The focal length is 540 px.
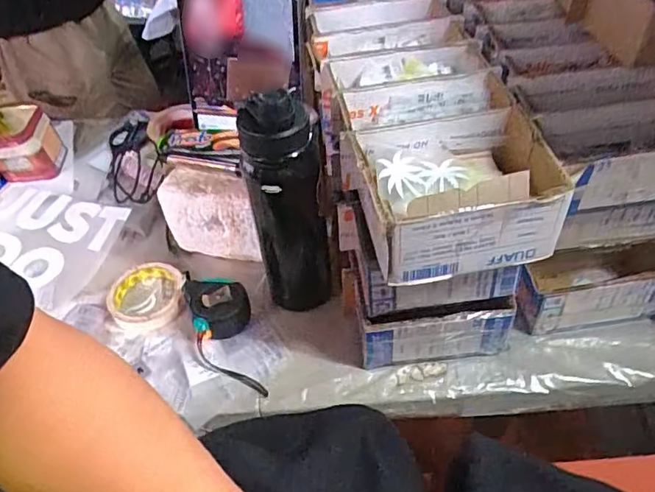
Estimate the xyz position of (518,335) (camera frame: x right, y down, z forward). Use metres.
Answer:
(0.214, 0.100, 0.604)

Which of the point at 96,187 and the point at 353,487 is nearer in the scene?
the point at 353,487

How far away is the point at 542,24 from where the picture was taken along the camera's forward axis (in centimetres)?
63.6

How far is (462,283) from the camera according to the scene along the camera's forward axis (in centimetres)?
51.8

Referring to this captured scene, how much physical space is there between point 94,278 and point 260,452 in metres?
0.481

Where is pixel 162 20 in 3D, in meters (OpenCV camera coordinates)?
(-0.372, -0.508, 1.214)

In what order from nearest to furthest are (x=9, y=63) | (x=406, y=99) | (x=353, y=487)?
(x=353, y=487) < (x=406, y=99) < (x=9, y=63)

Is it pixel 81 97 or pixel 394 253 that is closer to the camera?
pixel 394 253

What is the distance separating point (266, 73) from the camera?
68.2 cm

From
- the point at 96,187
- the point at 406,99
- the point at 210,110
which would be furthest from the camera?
the point at 96,187

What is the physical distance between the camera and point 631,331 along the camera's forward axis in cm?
60.4

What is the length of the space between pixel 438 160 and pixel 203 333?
324mm

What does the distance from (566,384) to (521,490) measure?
0.277 metres

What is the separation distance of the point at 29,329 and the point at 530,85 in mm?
485

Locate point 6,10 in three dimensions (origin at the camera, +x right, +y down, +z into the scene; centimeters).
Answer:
(-75.2, -55.1, 126.3)

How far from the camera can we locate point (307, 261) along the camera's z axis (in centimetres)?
67.4

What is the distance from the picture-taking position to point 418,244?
0.435 m

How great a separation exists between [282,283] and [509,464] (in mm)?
417

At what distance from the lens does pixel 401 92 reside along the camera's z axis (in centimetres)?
55.2

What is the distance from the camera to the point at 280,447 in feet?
1.264

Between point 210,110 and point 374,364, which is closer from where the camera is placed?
point 374,364

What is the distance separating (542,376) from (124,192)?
629 millimetres

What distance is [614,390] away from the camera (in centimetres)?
56.3
